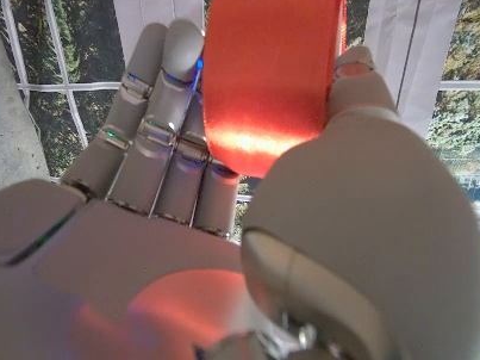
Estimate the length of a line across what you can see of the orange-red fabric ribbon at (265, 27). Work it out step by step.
True span: about 4.6 cm
Edge pixels: (210, 4), (335, 57)
Span in the image = sqrt((335 - 210)^2 + (57 - 4)^2) = 136 px
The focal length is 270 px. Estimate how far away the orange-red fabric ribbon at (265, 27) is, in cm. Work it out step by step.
Distance = focal length * true span / span in the image = 270 * 4.6 / 136 = 9.1 cm
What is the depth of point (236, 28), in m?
0.091
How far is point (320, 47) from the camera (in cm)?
8.0
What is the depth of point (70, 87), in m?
0.521
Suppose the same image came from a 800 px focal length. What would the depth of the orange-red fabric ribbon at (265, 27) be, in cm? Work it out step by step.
Distance = focal length * true span / span in the image = 800 * 4.6 / 136 = 27.1 cm
